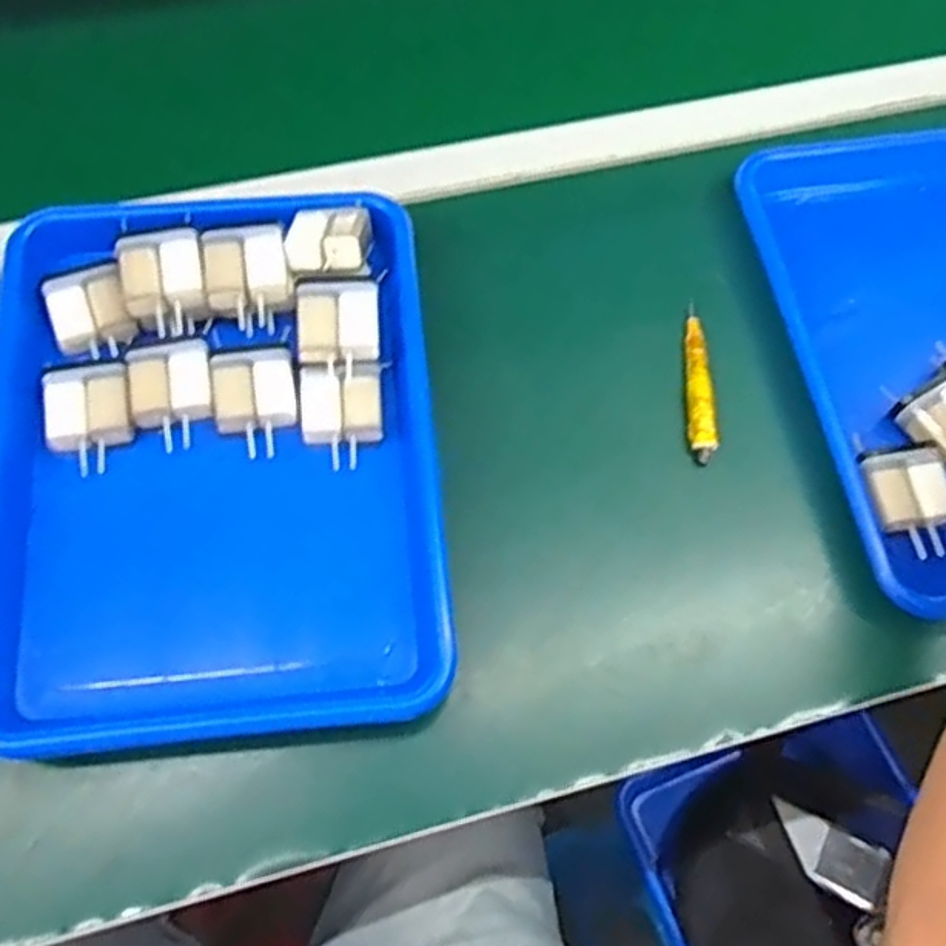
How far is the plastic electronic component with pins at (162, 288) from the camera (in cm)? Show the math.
Edges: (158, 232), (171, 336)
Actual size ≈ 6.2 cm
Size in the image = √((171 − 158)² + (336 − 232)²) = 105 px
Focal length ≈ 930 px
Depth = focal length × actual size / size in the image = 930 × 6.2 / 105 = 54.9 cm
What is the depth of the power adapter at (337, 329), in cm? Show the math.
Edges: (339, 280), (339, 365)
Actual size ≈ 5.0 cm
Size in the image = 365 − 280 = 85 px
Depth = focal length × actual size / size in the image = 930 × 5.0 / 85 = 54.7 cm
